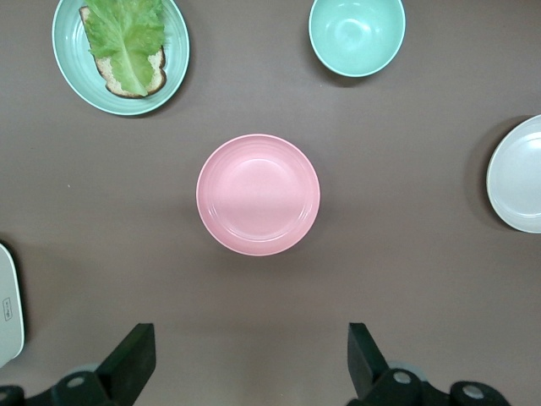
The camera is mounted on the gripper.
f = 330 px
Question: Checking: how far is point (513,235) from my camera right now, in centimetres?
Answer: 56.8

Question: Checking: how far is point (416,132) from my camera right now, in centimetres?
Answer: 53.2

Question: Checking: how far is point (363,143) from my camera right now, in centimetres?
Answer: 53.6

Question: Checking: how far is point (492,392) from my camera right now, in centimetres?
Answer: 9.4

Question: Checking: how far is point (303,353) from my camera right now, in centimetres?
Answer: 61.0

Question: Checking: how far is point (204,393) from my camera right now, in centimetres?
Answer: 62.6

